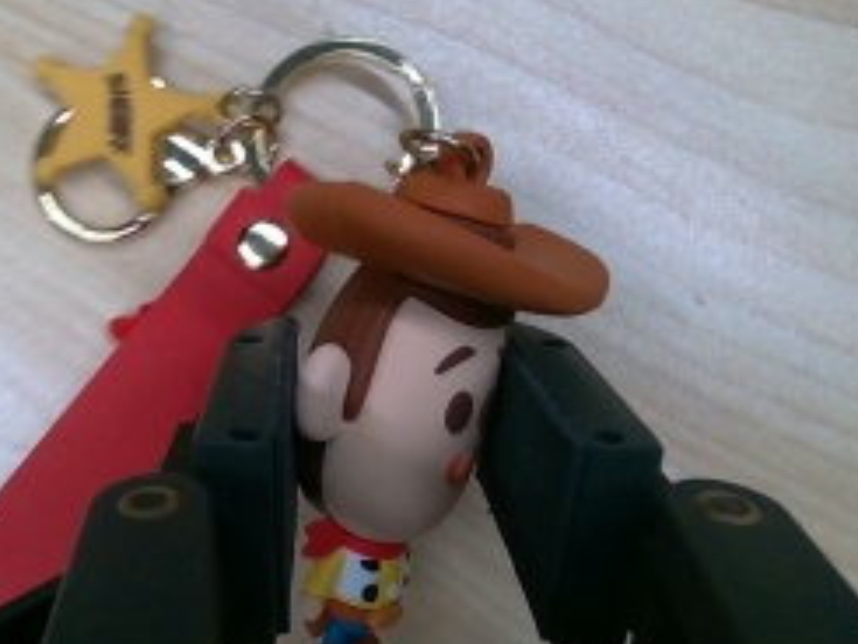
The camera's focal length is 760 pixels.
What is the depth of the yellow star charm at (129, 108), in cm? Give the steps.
Actual size ≈ 2.7 cm
Endpoints: (129, 22), (129, 187)
Apparent size = 187 - 22 = 165 px
Distance = focal length · actual size / apparent size = 760 · 2.7 / 165 = 12.4 cm
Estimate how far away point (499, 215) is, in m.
0.083
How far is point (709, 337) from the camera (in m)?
0.124
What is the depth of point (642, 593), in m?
0.074
